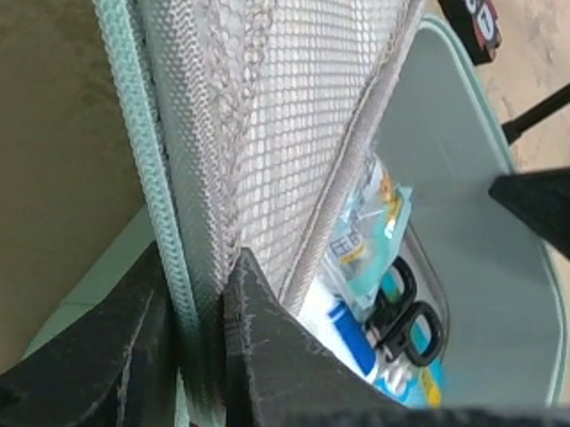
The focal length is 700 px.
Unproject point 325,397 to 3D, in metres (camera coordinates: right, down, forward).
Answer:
(0.004, 0.019, 0.076)

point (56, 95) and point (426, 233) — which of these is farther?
point (426, 233)

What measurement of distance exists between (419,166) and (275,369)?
30.0 cm

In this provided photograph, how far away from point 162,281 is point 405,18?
0.186 m

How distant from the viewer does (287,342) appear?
93mm

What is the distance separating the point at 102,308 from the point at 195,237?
0.021 metres

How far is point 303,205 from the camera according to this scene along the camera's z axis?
0.181m

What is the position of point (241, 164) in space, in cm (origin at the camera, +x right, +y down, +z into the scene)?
(-1.0, -1.1, 15.7)

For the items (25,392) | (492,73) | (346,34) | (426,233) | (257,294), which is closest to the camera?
(25,392)

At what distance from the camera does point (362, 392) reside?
0.079m

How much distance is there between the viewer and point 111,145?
0.269 meters

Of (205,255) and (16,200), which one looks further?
(16,200)

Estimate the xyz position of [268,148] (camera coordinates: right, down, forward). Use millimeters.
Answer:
(-4, -16, 167)

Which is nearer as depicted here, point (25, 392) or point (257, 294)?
point (25, 392)

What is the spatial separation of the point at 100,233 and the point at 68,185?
2.3cm

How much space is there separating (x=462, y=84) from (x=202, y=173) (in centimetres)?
24.5

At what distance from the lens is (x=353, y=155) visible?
8.11 inches

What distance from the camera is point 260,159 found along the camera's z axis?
164 mm

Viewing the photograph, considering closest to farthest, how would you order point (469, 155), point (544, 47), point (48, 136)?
1. point (48, 136)
2. point (469, 155)
3. point (544, 47)

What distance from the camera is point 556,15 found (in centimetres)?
73.5

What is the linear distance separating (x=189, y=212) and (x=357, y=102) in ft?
0.375

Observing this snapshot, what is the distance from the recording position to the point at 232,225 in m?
0.147

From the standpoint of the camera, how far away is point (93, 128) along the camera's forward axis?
0.262m
